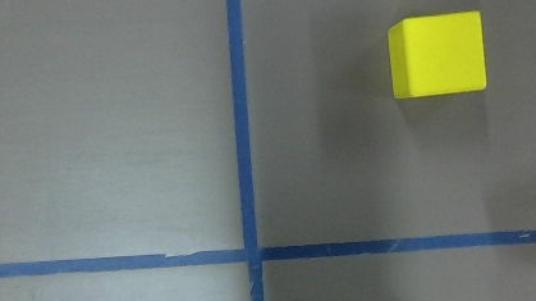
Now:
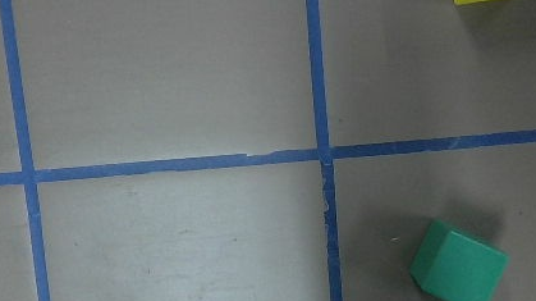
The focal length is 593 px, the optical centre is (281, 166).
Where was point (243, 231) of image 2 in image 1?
out of view
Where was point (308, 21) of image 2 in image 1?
[236, 111]
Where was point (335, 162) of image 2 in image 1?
[264, 264]
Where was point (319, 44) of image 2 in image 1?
[247, 136]
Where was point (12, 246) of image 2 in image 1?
out of view
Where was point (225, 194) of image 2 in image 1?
[141, 297]
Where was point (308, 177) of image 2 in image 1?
[235, 280]
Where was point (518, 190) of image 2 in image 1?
[461, 296]
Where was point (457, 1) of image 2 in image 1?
[397, 95]
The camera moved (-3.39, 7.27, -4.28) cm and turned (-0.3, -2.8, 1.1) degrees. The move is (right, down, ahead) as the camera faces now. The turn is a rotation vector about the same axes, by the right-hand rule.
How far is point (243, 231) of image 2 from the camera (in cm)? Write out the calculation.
In image 1: out of view, so can't triangulate
Depth by eye ≈ 48.5 cm
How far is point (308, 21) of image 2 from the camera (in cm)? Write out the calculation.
In image 1: (236, 111)
Lens distortion: small
Without the rotation = (236, 111) rotated by (0.3, 2.8, -1.1) degrees = (264, 109)
Parallax in y = 109 - 21 = 88 px
Pixels from centre = 109 - 166 = -57 px
Depth = (focal length × move down - pixels from centre × move ahead) / parallax = (593 × 7.27 - (-57) × (-4.28)) / 88 = (4311.11 - 243.96) / 88 = 4067.15 / 88 = 46.2 cm
